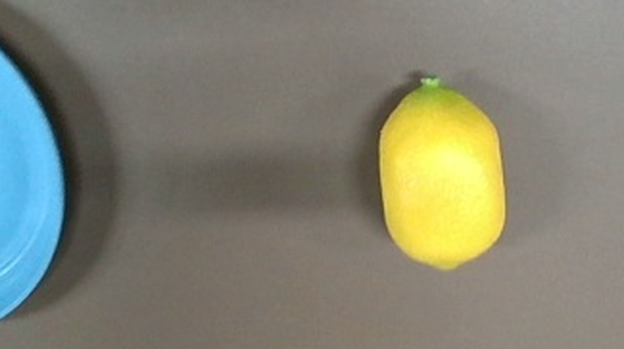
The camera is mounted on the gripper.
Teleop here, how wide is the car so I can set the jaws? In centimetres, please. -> I can't spot any car.
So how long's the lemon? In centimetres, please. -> 9.1 centimeters
